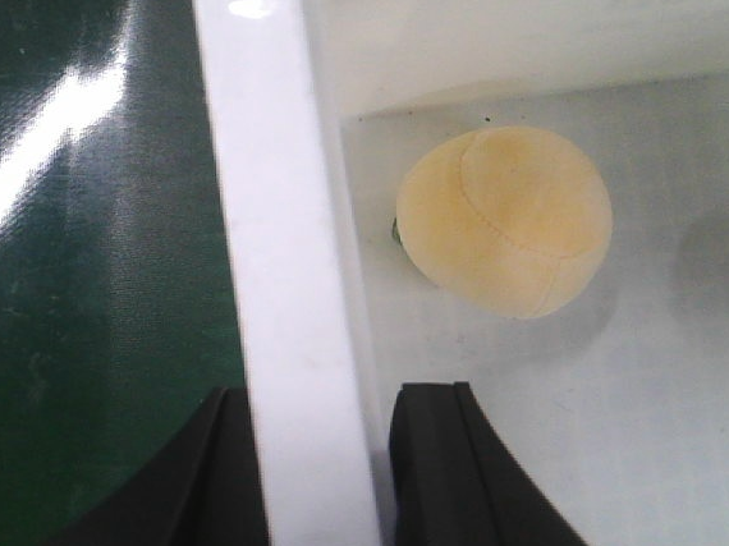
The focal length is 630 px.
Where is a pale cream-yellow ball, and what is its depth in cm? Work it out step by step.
Pixel: (504, 207)
Endpoints: (413, 168), (603, 260)
Span in pixels = sqrt((603 - 413)^2 + (260 - 168)^2) = 211 px
True span ≈ 8.4 cm
Distance from the camera = focal length * true span / span in pixels = 630 * 8.4 / 211 = 25.1 cm
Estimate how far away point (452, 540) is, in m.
0.073
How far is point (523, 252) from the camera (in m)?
0.232
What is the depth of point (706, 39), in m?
0.257
